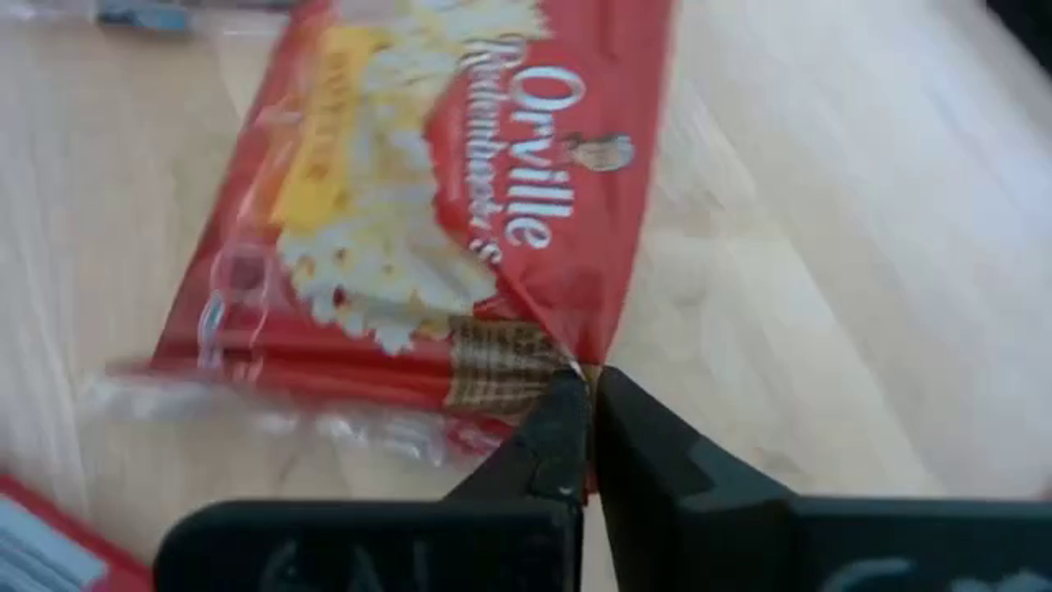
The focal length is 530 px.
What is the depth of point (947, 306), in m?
0.168
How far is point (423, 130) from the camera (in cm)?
12.4
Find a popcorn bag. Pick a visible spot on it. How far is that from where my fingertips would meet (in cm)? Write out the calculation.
Where the fingertips would meet: at (580, 389), depth ≈ 10.9 cm
Popcorn bag: at (411, 268), depth ≈ 11.3 cm
Forward = object depth − fingertip depth = 11.3 − 10.9 = 0.4 cm
Right of the fingertips ≈ -3.5 cm
Down from the fingertips ≈ -2.5 cm
Distance = √(forward² + right² + down²) = √(0.4² + (-3.5)² + (-2.5)²) = 4.3 cm
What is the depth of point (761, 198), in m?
0.170
